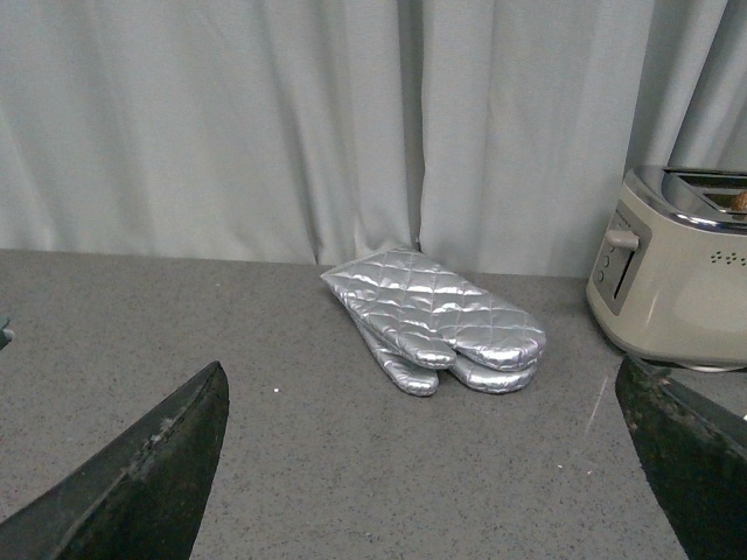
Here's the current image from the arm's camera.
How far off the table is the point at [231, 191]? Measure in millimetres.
~110 millimetres
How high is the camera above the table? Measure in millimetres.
~358 millimetres
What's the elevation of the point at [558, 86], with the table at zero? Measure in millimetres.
~265 millimetres
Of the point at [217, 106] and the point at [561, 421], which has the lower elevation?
the point at [561, 421]
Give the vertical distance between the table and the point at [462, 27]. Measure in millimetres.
~323 millimetres
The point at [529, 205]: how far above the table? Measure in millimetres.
~110 millimetres
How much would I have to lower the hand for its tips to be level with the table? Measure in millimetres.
~288 millimetres
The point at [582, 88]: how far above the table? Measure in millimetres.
~264 millimetres
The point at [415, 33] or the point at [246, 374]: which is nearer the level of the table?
the point at [246, 374]
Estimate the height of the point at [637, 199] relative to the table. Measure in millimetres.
~177 millimetres
